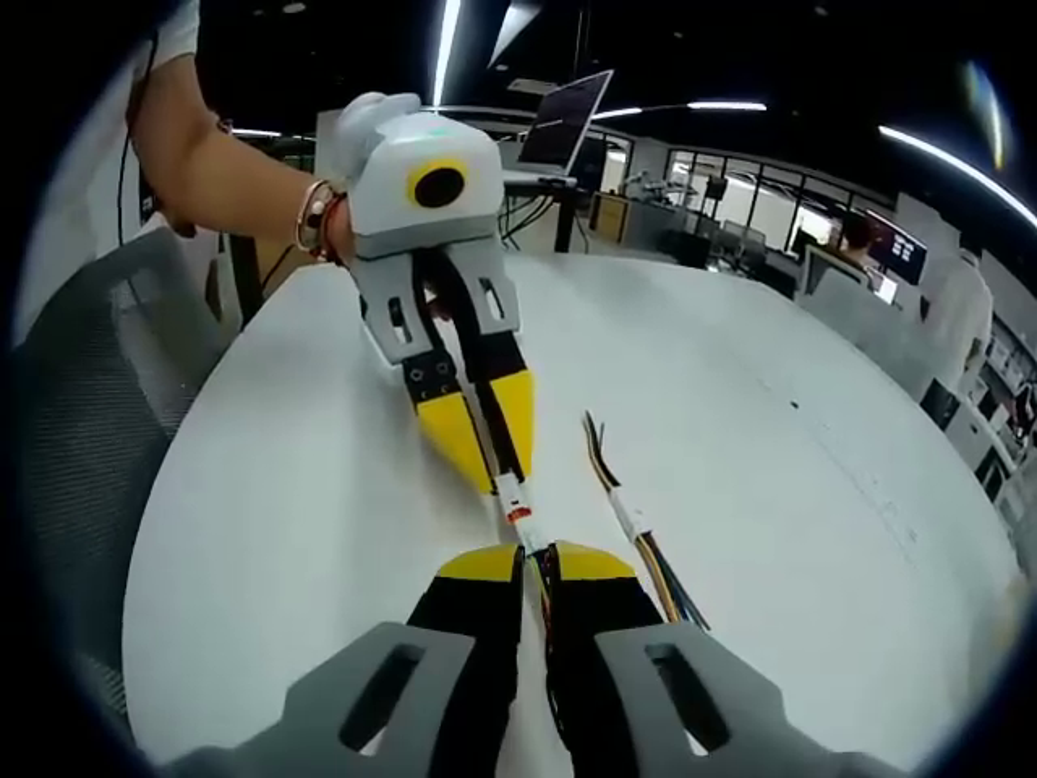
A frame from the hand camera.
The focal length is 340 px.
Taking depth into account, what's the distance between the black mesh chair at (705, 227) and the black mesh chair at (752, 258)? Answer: 89 cm
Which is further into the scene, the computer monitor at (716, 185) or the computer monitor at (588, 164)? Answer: the computer monitor at (588, 164)
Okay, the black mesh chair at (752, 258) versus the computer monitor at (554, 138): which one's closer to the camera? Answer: the computer monitor
